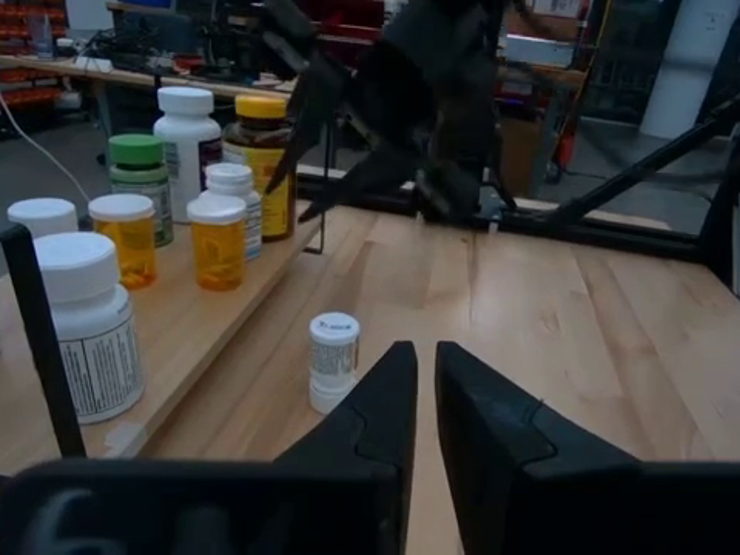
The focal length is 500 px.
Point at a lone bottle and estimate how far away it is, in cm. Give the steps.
Location: (333, 358)
Opposite edges: (310, 363), (356, 363)
Apparent size = 356 - 310 = 46 px
Actual size: about 3.2 cm
Depth = focal length * actual size / apparent size = 500 * 3.2 / 46 = 34.8 cm
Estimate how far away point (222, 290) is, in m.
0.412
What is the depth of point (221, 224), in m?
0.383
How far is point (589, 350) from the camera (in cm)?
47.5
